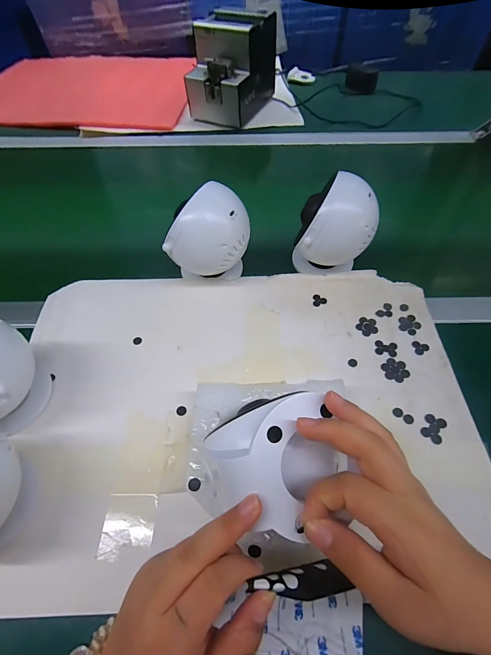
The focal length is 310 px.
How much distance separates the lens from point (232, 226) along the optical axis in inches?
13.92

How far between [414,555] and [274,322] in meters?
0.276

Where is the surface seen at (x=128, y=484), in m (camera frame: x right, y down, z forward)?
(-0.110, 0.149, 0.290)

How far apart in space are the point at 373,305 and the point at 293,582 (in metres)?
0.316

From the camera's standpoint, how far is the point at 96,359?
0.364 meters

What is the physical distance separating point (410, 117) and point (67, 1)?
3.005ft

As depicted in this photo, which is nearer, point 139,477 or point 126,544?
point 126,544

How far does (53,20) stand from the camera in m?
0.870

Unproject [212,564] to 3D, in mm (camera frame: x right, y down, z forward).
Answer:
(-17, 126, 161)

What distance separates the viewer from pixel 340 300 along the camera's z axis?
40.5cm

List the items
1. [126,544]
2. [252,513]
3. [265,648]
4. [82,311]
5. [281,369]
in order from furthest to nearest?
[82,311]
[281,369]
[126,544]
[265,648]
[252,513]

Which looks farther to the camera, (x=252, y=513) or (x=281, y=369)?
(x=281, y=369)

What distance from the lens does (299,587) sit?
0.173m

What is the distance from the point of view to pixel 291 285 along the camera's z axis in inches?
16.45

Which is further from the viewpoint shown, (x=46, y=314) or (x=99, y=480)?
(x=46, y=314)

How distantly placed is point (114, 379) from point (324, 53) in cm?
107.9

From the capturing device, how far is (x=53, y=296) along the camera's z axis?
41.7 cm

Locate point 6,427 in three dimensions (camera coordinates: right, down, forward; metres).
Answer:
(-0.240, 0.101, 0.314)

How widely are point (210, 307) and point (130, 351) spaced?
4.32 inches

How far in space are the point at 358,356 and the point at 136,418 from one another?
10.17 inches

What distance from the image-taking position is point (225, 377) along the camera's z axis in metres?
0.351

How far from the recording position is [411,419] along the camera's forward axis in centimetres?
31.5

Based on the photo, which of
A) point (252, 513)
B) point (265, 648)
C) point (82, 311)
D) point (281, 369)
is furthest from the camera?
point (82, 311)
